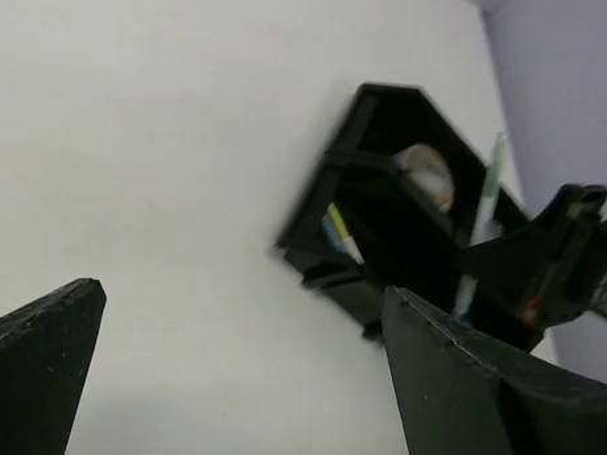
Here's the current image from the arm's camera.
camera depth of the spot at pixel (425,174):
0.59 meters
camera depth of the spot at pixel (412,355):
0.12 meters
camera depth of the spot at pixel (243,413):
0.42 meters
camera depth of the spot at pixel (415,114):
0.58 meters
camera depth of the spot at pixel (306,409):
0.46 meters
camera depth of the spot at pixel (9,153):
0.35 meters
